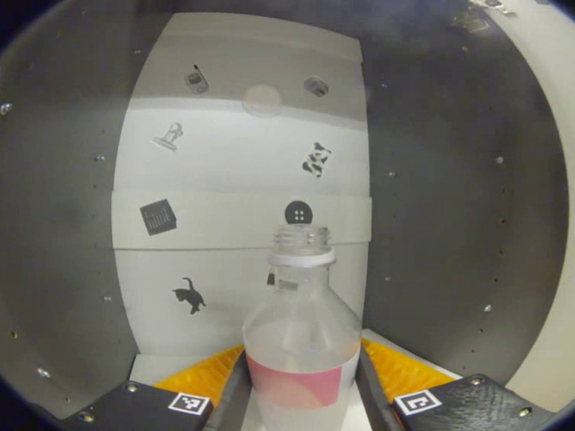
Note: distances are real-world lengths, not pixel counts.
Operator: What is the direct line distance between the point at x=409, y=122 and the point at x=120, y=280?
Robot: roughly 45.1cm
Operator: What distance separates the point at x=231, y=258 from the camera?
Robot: roughly 30.7cm
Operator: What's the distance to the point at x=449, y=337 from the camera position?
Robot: roughly 21.0cm
